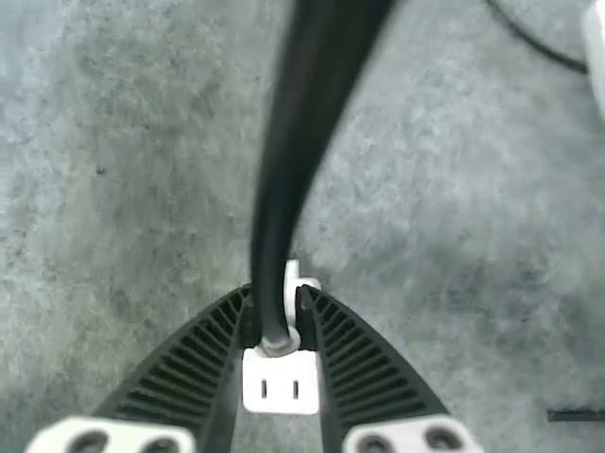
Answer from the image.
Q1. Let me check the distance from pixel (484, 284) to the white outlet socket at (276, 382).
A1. 0.089 metres.

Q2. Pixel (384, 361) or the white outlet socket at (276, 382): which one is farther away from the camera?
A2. The white outlet socket at (276, 382).

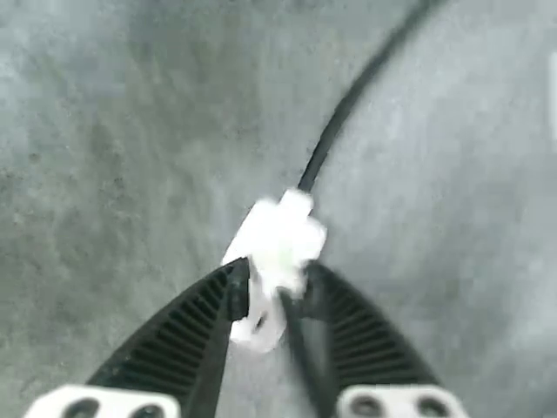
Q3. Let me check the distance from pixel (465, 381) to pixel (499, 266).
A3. 0.049 metres.

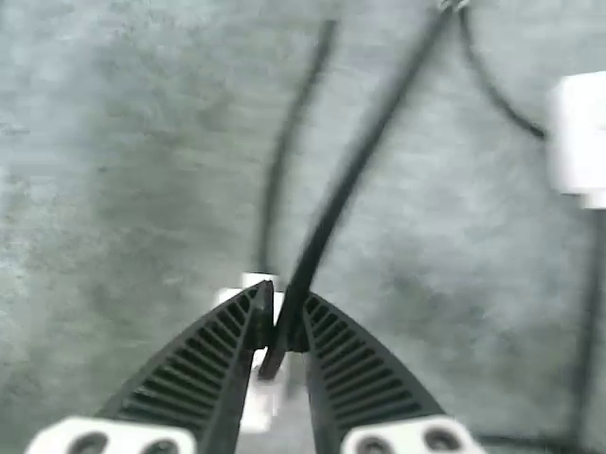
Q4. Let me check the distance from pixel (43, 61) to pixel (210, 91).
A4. 0.090 metres.

